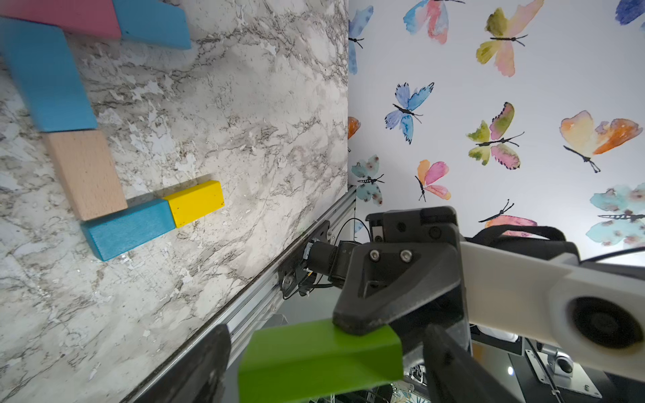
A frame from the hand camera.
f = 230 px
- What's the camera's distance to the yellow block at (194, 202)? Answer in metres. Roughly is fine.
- 0.25 m
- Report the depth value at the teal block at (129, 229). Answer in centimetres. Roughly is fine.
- 20 cm
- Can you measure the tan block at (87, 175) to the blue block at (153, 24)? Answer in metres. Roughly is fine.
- 0.13 m
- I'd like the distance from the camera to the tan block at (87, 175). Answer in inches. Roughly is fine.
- 7 in
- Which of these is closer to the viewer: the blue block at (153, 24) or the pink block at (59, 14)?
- The pink block
